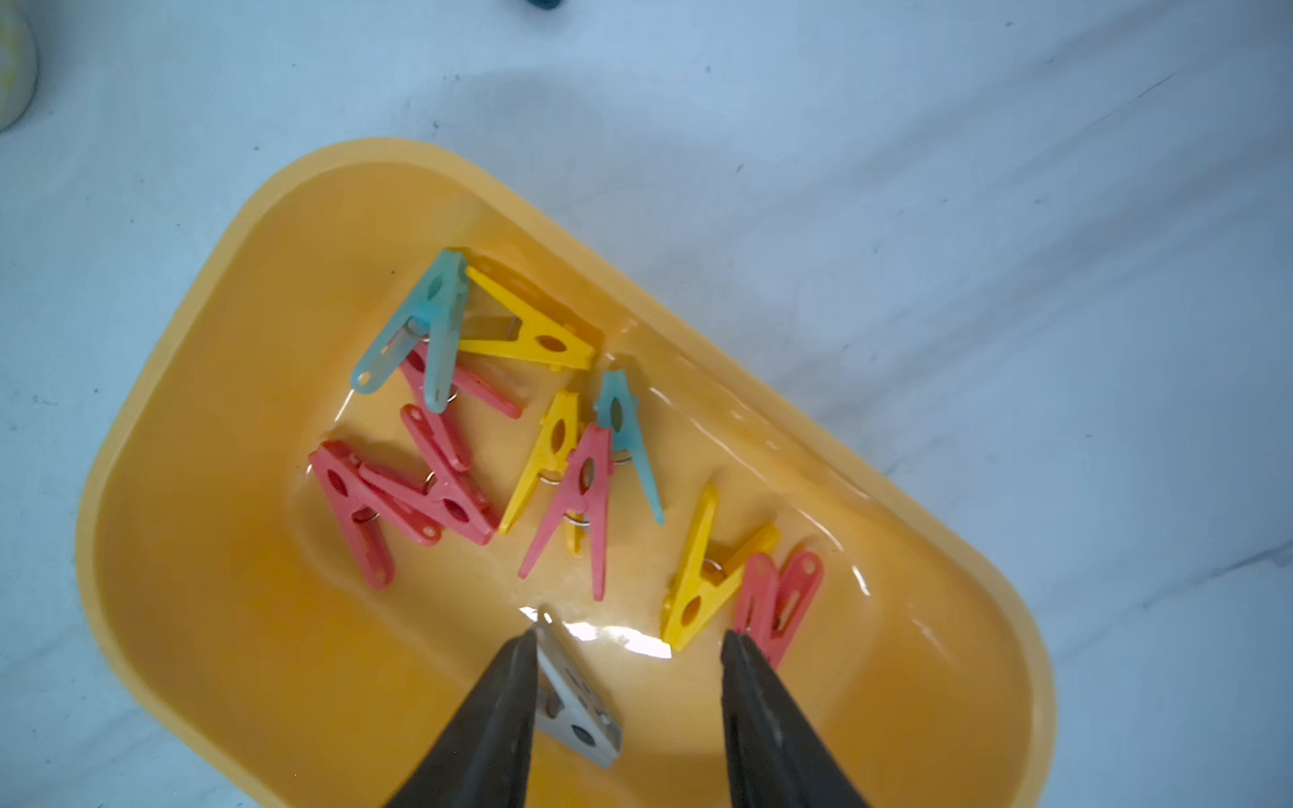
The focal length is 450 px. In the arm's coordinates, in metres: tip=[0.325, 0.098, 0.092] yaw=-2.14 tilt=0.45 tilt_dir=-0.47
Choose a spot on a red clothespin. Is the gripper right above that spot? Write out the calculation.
Red clothespin: at (774, 598)
Spot straight below the gripper: (646, 539)
Error right in the picture ≈ 0.048 m
Error up in the picture ≈ -0.017 m
Picture right, in the arm's axes = (cos(yaw), sin(yaw)) = (cos(-2.14), sin(-2.14)) = (-0.539, -0.842)
Picture up, in the arm's axes = (-sin(yaw), cos(yaw)) = (0.842, -0.539)
Move = error right * picture right + error up * picture up = 0.048 * (-0.539, -0.842) + (-0.017) * (0.842, -0.539) = (-0.040, -0.031) m
New position = tip + move = (0.325, 0.098) + (-0.040, -0.031) = (0.285, 0.067) m
Length of the move = sqrt((-0.040)^2 + (-0.031)^2) = 0.051 m
Lined up (within 0.02 m)? 0.051 >= 0.02, so no
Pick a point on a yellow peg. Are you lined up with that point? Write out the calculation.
Yellow peg: at (702, 587)
Spot straight below the gripper: (646, 539)
Error right in the picture ≈ 0.021 m
Error up in the picture ≈ -0.013 m
Picture right, in the arm's axes = (cos(yaw), sin(yaw)) = (cos(-2.14), sin(-2.14)) = (-0.539, -0.842)
Picture up, in the arm's axes = (-sin(yaw), cos(yaw)) = (0.842, -0.539)
Move = error right * picture right + error up * picture up = 0.021 * (-0.539, -0.842) + (-0.013) * (0.842, -0.539) = (-0.022, -0.011) m
New position = tip + move = (0.325, 0.098) + (-0.022, -0.011) = (0.303, 0.087) m
Length of the move = sqrt((-0.022)^2 + (-0.011)^2) = 0.025 m
Lined up (within 0.02 m)? 0.025 >= 0.02, so no
